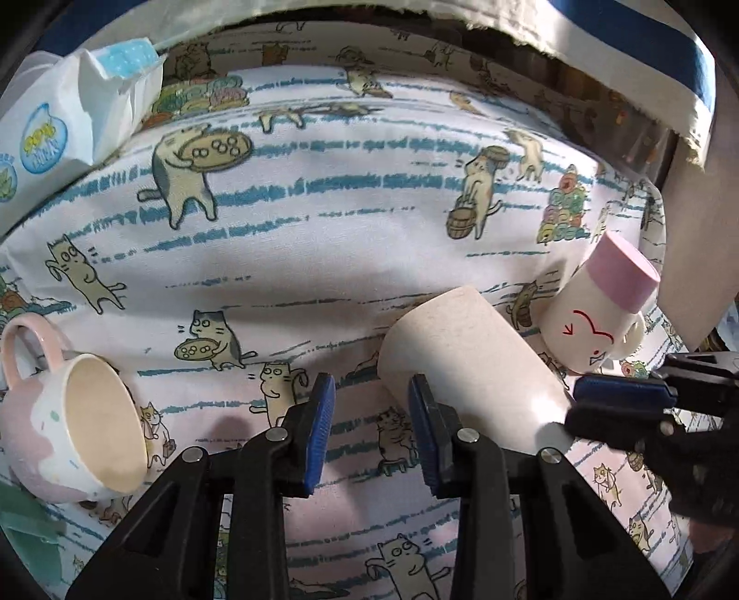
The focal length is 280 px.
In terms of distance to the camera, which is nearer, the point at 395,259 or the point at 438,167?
the point at 438,167

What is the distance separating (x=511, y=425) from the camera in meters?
0.104

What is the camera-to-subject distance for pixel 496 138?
11.4 cm

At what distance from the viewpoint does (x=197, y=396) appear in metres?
0.151

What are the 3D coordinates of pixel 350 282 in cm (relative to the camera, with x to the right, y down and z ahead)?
(-0.9, -1.3, 14.0)

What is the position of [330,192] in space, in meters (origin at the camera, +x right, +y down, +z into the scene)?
(-0.015, -0.046, 0.106)

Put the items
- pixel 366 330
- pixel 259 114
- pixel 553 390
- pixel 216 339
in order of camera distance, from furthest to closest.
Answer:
pixel 366 330, pixel 216 339, pixel 553 390, pixel 259 114

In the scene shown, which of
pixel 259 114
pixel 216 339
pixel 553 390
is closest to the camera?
pixel 259 114

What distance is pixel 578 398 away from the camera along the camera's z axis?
0.109 metres

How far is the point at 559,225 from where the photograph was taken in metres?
0.170

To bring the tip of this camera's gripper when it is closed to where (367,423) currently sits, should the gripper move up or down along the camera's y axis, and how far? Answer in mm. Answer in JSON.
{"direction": "down", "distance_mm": 36}

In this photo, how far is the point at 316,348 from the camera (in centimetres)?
17.6

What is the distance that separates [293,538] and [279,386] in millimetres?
97

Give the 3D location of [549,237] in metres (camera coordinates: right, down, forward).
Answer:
(0.134, -0.052, 0.174)

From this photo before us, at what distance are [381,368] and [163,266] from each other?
0.388 ft

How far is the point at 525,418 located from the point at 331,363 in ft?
0.401

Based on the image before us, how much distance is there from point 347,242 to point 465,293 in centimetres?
7.2

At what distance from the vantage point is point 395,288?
0.153 metres

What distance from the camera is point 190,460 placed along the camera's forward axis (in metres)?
0.062

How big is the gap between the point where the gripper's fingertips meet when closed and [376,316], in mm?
49

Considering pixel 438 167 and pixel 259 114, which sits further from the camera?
pixel 438 167

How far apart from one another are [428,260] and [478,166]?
57 mm

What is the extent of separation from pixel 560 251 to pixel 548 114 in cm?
19.3

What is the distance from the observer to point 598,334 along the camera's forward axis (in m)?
0.165

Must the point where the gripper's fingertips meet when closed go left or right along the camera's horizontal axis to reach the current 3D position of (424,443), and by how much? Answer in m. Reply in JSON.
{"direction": "right", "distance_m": 0.019}

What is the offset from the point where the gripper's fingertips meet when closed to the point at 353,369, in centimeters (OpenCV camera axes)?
(-1.0, 0.6, 5.5)

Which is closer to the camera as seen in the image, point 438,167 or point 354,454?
point 438,167
